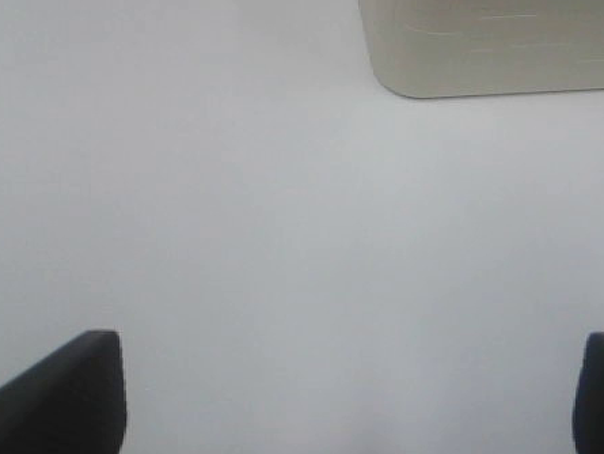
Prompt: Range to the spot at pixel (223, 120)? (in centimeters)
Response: The camera is separated from the spot at pixel (223, 120) by 43.4 centimeters.

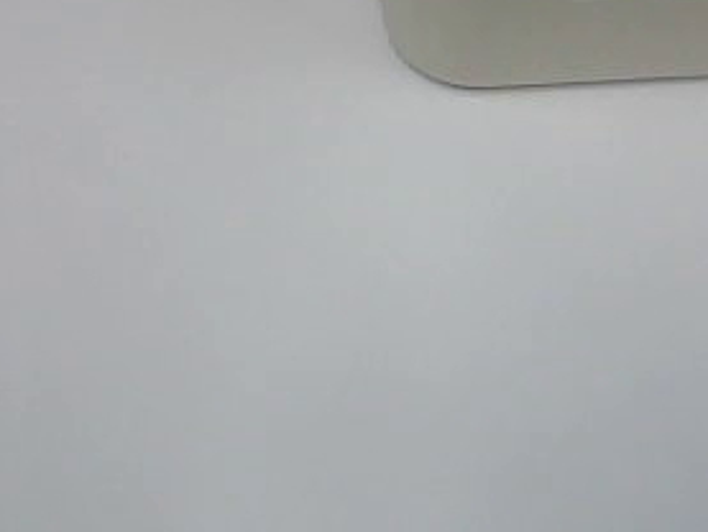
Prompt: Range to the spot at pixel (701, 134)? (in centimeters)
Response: The camera is separated from the spot at pixel (701, 134) by 44.4 centimeters.

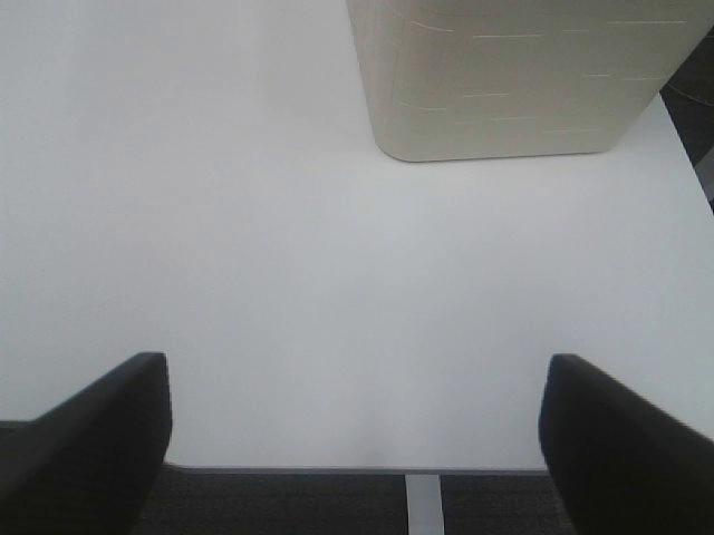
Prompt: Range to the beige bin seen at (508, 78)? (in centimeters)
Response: The camera is separated from the beige bin seen at (508, 78) by 36.7 centimeters.

